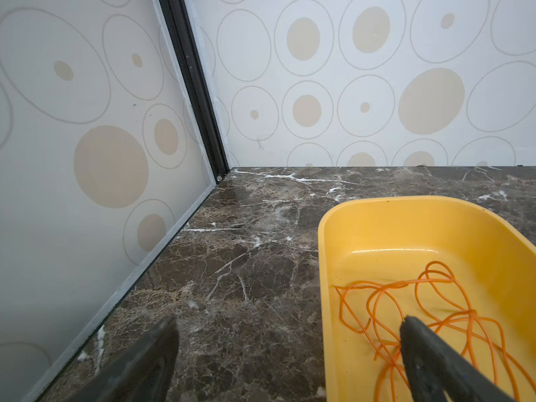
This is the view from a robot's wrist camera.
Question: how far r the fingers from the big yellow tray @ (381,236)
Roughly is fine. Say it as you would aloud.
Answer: one hundred ninety millimetres

